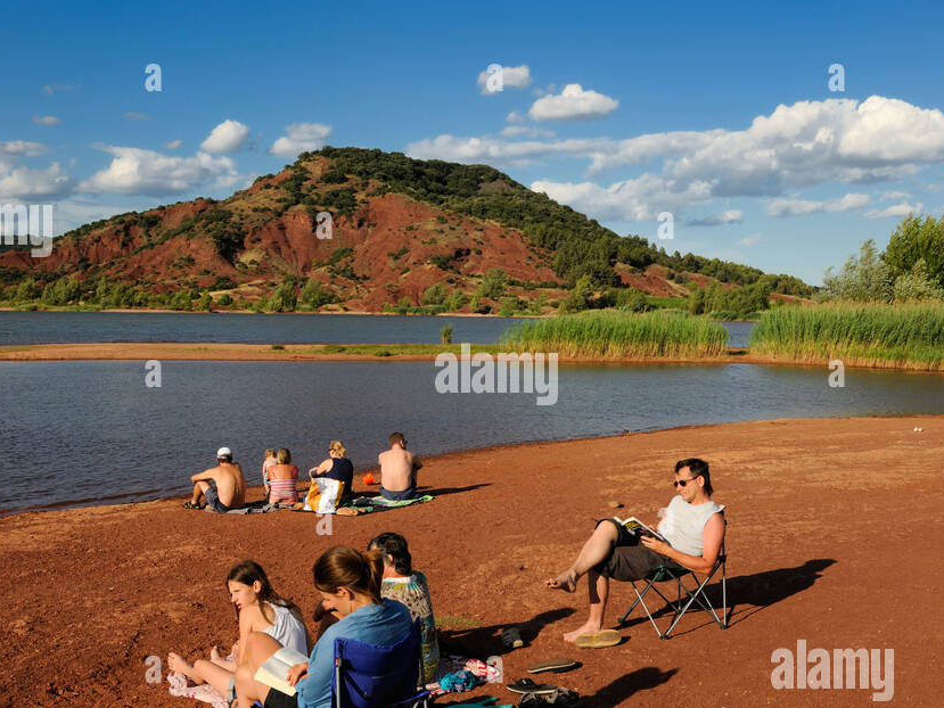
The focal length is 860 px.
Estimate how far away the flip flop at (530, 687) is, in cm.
625.8
